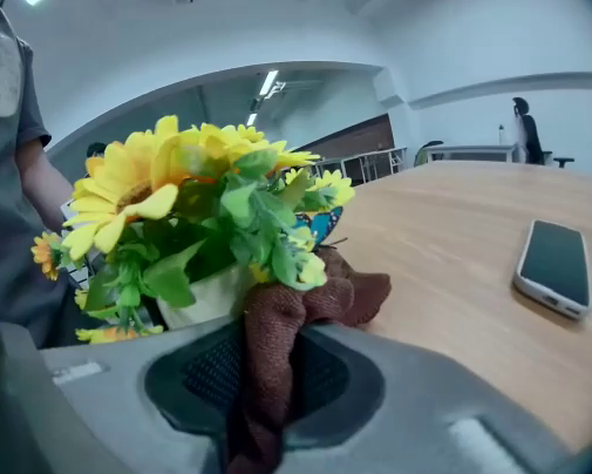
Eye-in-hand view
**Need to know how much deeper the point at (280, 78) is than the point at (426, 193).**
2768 mm

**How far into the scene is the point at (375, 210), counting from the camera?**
365 mm

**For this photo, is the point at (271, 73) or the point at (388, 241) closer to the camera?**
the point at (388, 241)

